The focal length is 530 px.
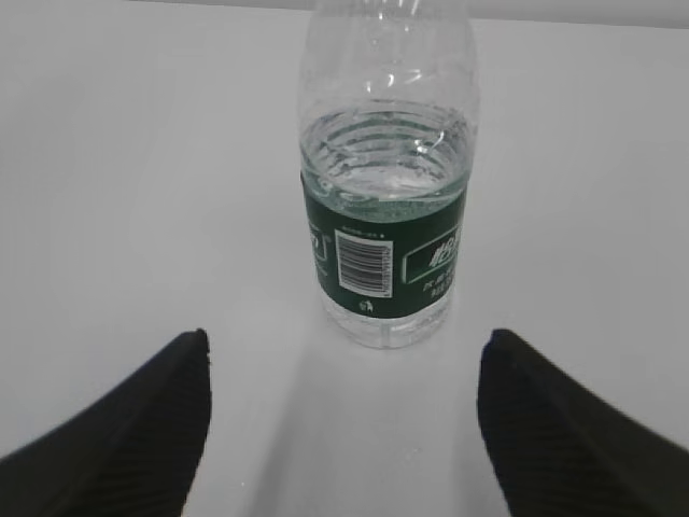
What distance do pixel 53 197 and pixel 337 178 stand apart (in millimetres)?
223

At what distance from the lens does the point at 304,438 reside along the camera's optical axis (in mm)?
202

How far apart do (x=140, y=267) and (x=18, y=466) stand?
21.1 cm

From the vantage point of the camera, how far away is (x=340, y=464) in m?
0.194

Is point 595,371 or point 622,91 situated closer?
point 595,371

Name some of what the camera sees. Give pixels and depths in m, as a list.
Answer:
- bottle (388, 194): 0.167 m

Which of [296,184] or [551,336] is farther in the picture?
[296,184]

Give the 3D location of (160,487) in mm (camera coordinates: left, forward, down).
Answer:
(32, 91, 42)

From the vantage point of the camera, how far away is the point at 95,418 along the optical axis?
82 millimetres

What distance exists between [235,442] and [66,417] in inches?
2.75

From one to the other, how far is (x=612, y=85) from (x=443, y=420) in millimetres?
291

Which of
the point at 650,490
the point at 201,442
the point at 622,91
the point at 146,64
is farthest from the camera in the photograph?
the point at 146,64

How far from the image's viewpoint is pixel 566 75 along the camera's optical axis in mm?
389

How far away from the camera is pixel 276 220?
11.50 inches

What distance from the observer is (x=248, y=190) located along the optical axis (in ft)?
1.022

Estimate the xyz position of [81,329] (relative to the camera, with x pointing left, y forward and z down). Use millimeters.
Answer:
(122, 244, 41)

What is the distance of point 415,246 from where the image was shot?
0.182 m

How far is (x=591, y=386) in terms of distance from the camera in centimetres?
21.1
